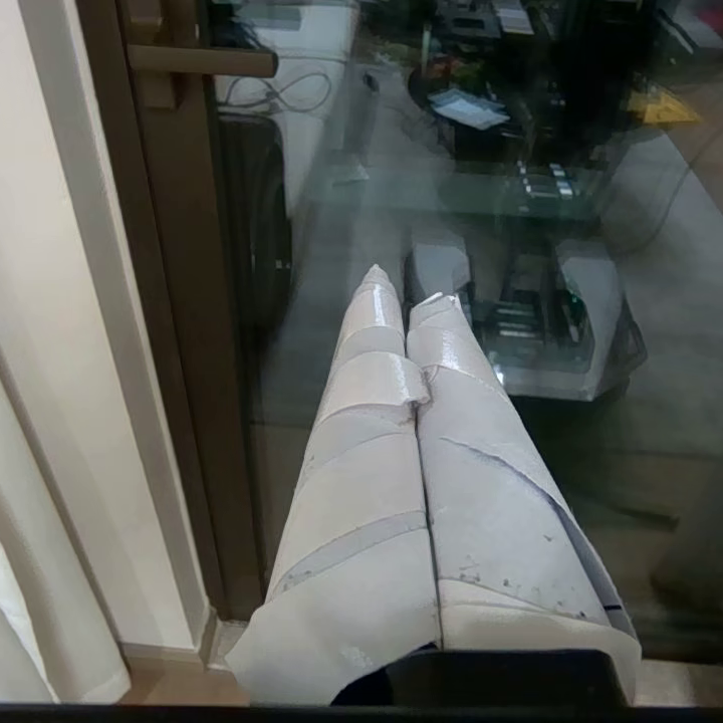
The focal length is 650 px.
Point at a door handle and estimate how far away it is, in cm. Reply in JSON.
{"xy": [161, 61], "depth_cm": 45.4}
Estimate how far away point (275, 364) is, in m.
0.72
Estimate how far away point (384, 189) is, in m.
0.57
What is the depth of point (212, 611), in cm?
108.6
